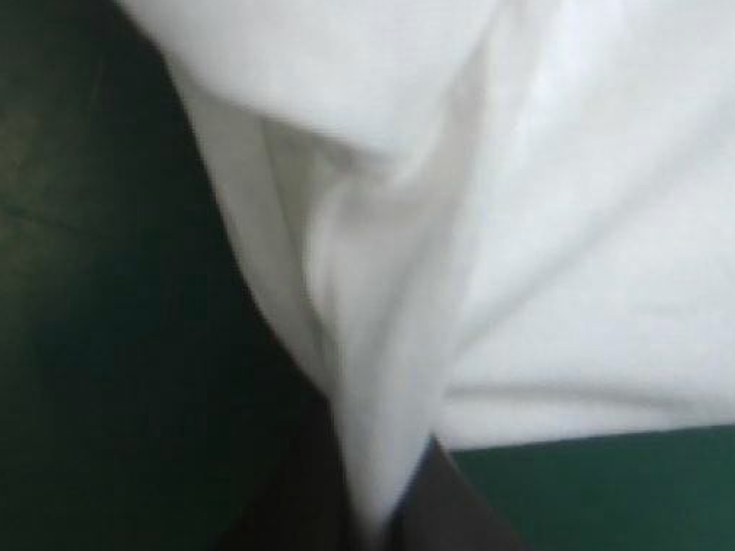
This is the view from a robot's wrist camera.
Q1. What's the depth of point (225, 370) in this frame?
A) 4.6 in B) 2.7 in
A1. A

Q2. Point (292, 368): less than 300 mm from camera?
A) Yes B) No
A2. A

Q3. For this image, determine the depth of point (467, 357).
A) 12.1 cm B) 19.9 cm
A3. A

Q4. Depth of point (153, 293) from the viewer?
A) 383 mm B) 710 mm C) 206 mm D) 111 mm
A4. D

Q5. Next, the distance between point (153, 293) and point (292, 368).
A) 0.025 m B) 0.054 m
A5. A

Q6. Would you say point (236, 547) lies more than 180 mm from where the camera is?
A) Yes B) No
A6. B

